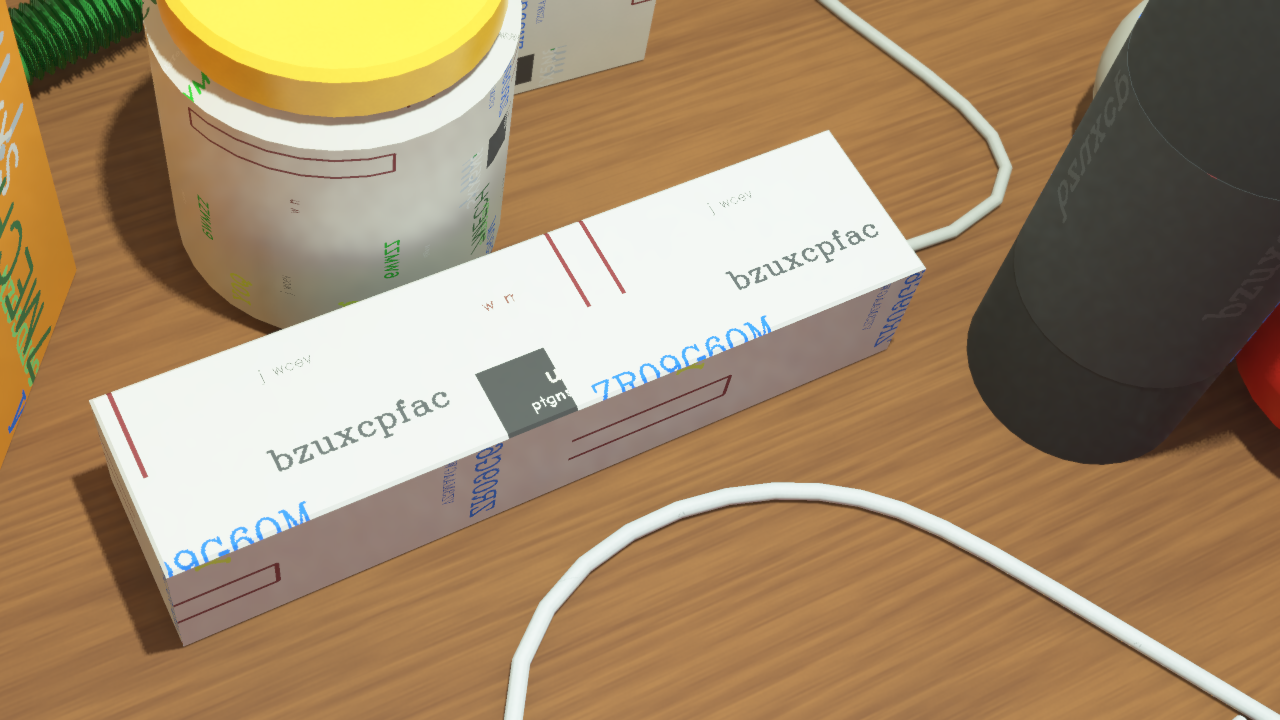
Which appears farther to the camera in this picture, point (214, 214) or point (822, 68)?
point (822, 68)

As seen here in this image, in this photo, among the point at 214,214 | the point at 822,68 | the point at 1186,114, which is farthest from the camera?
the point at 822,68

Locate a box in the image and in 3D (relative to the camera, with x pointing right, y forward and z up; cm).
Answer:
[498, 380], at (-3.2, 38.8, -0.5)

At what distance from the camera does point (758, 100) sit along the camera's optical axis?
49.1cm

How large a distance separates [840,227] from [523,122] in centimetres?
10.3

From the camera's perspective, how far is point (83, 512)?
401mm

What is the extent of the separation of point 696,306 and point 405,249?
0.227 feet

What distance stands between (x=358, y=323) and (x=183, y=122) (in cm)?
5.8

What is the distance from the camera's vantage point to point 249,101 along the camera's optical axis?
0.361 m

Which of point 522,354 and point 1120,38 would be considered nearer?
point 522,354

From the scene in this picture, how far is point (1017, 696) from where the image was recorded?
1.340 ft

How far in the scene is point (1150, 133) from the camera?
35.3 centimetres

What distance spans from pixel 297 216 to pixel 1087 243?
0.176 meters

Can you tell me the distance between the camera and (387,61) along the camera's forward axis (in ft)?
1.153

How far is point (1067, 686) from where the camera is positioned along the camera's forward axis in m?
0.412

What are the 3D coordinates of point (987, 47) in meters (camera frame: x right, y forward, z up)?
(0.103, 0.514, 0.093)

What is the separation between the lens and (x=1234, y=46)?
32.6 cm

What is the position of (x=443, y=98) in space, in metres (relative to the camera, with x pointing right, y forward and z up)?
(-0.042, 0.369, 0.056)
